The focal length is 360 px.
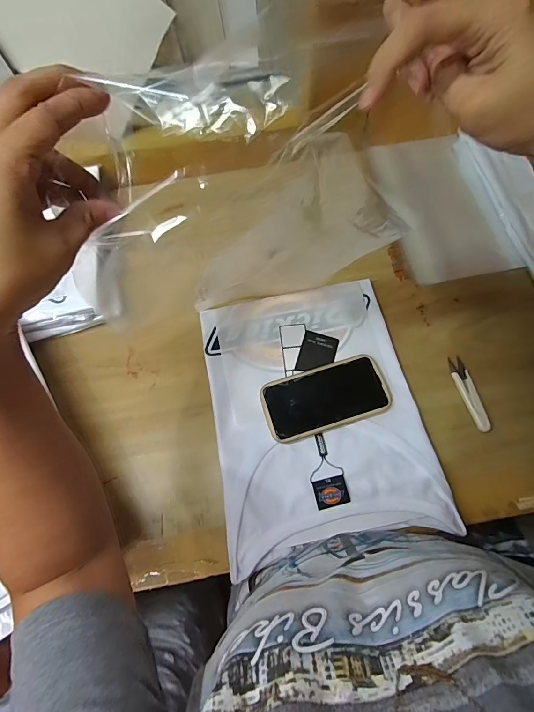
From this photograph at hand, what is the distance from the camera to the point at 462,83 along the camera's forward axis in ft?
0.588

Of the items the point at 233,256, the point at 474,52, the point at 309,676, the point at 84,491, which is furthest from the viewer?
the point at 233,256

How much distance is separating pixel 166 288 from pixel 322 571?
16.00 inches

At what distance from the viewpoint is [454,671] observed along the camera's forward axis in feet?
0.634

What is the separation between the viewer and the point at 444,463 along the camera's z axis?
46.4cm

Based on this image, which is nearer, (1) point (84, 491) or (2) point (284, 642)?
(2) point (284, 642)

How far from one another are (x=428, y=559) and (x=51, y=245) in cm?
32.2

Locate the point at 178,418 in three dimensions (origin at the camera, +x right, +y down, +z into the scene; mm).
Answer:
(-119, 84, 487)

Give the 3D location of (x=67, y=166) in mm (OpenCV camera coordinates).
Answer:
(-111, -106, 201)

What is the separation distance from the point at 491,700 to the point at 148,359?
1.545ft

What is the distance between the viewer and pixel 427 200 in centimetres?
58.5

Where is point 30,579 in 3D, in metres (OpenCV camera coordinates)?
(-0.149, 0.141, 0.227)

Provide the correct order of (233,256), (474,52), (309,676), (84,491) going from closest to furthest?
1. (474,52)
2. (309,676)
3. (84,491)
4. (233,256)

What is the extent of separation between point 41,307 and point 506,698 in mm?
580

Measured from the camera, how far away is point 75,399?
49.4 centimetres

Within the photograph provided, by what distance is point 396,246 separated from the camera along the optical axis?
0.573 metres

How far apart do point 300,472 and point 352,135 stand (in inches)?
21.86

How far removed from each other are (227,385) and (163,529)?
19.2 centimetres

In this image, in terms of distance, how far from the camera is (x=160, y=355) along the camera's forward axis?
52.0 cm

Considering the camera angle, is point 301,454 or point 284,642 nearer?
point 284,642

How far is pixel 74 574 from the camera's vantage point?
240mm

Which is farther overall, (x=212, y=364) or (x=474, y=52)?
(x=212, y=364)

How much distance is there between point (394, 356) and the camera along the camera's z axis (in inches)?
19.52
